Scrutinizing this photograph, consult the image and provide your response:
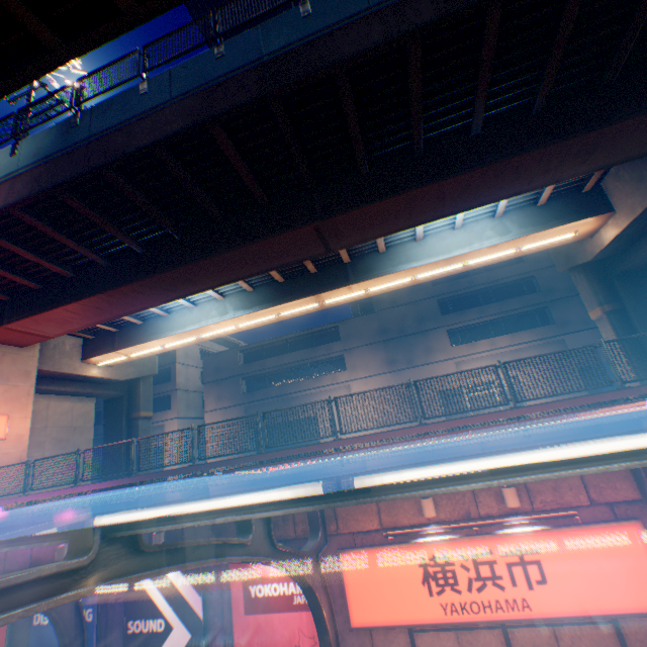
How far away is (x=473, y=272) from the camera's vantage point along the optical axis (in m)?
30.8

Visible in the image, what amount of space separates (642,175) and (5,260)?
932 inches

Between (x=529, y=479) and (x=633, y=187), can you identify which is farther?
(x=633, y=187)

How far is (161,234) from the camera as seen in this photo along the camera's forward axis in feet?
40.4

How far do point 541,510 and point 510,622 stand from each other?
2507 mm

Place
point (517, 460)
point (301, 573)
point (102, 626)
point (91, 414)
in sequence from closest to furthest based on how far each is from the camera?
point (517, 460), point (301, 573), point (102, 626), point (91, 414)

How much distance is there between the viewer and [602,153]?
984 centimetres

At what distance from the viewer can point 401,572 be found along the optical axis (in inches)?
307

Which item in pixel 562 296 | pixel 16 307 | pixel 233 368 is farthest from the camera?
pixel 233 368

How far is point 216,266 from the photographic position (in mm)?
12078

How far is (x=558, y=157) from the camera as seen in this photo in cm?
968

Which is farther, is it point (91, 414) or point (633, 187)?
point (91, 414)

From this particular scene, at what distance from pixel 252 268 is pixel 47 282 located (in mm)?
8910

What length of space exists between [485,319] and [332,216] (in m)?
23.1

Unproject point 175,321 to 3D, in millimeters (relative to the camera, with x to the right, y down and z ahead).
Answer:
(-8233, -84, 17984)

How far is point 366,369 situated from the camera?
30.4 metres

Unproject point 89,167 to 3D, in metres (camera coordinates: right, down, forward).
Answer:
(-6.64, -4.43, 9.17)

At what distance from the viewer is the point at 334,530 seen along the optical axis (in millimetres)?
8672

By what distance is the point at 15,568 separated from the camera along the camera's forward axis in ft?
36.3

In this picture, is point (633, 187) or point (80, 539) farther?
point (633, 187)

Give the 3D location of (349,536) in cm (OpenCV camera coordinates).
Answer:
(68, 564, 857)

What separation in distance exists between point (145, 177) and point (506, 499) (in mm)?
13142

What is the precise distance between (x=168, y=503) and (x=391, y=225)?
1074 centimetres
